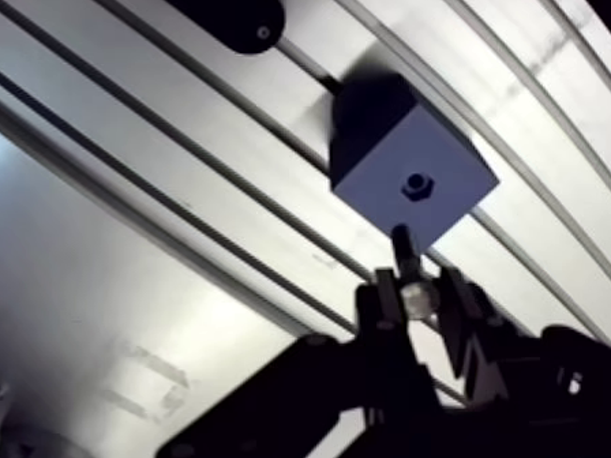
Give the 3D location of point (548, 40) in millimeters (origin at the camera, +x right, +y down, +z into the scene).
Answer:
(170, -134, 322)

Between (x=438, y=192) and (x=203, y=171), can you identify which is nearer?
(x=438, y=192)

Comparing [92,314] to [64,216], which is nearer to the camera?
[64,216]

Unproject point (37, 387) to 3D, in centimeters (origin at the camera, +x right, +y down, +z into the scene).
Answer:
(-29.2, 17.0, 49.6)

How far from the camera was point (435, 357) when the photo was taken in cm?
47.5

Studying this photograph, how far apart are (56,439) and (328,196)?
0.44 meters

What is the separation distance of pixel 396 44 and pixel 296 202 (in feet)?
0.45

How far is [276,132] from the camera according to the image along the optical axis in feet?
1.23

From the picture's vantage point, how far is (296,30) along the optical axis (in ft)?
1.08

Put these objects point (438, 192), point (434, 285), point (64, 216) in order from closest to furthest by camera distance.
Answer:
point (434, 285)
point (438, 192)
point (64, 216)

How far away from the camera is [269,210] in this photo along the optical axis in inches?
15.72

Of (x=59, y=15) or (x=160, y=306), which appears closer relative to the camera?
(x=59, y=15)

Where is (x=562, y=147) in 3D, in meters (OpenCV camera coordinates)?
(0.196, -0.063, 0.364)

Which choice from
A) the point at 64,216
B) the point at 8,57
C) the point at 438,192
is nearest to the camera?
the point at 438,192

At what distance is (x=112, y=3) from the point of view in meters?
0.33

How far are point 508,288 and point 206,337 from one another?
268 millimetres

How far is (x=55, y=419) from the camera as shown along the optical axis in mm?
521

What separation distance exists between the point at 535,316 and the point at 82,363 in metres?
0.44

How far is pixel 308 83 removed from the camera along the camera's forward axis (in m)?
0.35

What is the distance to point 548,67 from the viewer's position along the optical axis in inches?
13.11

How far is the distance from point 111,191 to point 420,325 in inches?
11.31

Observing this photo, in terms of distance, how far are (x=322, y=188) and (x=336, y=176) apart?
72mm

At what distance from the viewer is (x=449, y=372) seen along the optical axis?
48.4 cm
